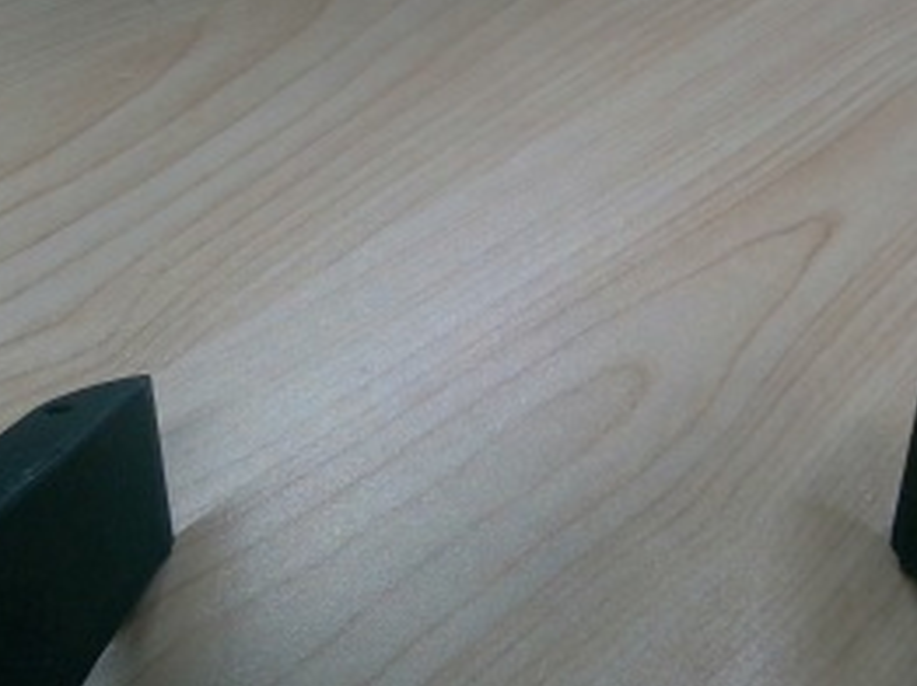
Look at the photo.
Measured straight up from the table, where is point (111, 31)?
Its height is 0.0 inches.
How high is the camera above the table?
It's 3.6 inches up.
